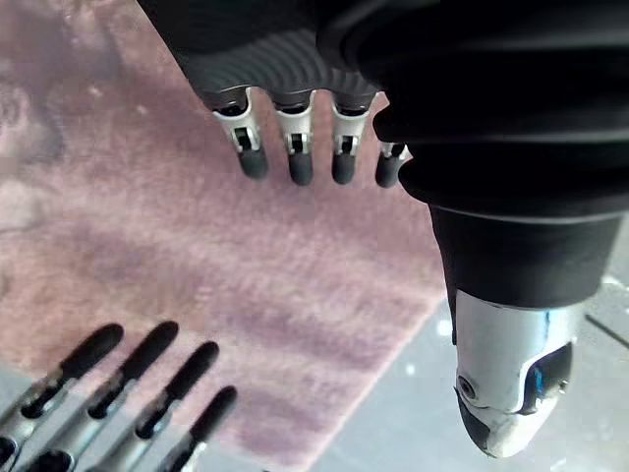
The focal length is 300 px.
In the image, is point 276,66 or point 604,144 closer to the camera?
point 604,144

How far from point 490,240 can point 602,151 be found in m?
0.026

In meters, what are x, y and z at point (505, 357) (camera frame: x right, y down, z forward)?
(0.055, 0.034, 0.090)

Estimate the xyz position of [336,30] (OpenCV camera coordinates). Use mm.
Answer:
(3, -41, 57)

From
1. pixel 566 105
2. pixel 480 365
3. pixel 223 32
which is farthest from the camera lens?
pixel 480 365

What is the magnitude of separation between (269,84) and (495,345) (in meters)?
0.100

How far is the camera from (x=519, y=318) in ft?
0.253

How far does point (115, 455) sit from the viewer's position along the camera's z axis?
14.5cm

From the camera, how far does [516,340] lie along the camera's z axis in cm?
8.2

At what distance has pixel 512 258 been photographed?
0.222 ft

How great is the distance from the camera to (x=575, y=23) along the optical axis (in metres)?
0.042

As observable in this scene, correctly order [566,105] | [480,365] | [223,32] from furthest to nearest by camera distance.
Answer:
[480,365]
[223,32]
[566,105]

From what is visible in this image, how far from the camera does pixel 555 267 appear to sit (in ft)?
0.221

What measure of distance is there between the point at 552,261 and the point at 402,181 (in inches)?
1.48

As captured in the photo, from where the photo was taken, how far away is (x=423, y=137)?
6.0 cm

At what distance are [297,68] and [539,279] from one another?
7.8 centimetres

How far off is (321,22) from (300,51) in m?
0.013

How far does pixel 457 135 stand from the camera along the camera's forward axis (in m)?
0.055

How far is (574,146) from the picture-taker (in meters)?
0.049

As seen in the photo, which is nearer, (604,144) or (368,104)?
(604,144)

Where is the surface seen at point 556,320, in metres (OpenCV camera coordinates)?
(0.063, 0.020, 0.080)
